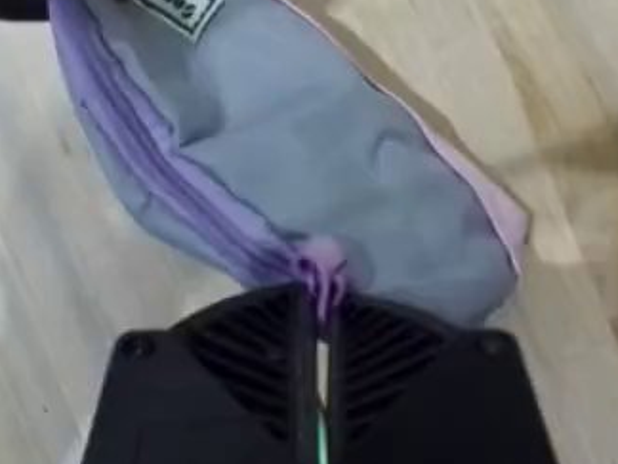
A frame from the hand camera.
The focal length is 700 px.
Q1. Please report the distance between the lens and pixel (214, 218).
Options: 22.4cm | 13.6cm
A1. 22.4cm

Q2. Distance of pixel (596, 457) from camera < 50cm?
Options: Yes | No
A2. Yes

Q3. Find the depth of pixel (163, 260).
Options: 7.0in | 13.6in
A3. 13.6in

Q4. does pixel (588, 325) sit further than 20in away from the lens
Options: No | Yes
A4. No

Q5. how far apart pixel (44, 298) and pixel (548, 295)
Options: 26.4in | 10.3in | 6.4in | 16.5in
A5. 10.3in

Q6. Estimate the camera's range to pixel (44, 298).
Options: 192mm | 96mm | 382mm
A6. 382mm

